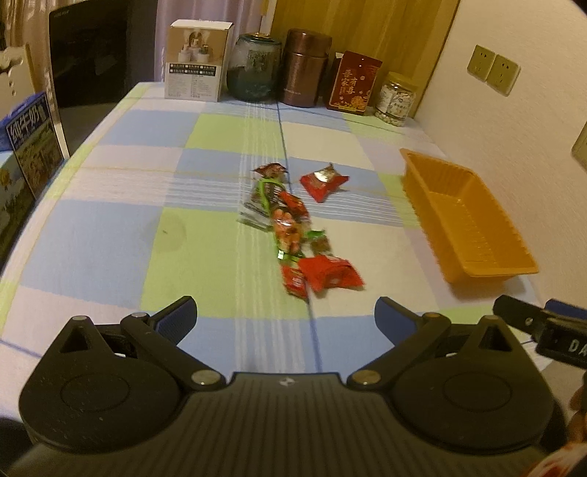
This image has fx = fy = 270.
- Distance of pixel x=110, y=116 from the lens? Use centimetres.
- Roughly 46.7 centimetres from the viewpoint.
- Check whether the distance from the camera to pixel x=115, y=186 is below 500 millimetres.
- Yep
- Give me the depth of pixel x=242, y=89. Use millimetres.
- Roughly 585 millimetres from the viewpoint.
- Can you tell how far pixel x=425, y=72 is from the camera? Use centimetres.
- The depth is 66.3 centimetres.
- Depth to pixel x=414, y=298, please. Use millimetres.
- Close to 314 millimetres.
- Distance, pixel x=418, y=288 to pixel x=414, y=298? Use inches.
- Around 0.7 inches, point to point.
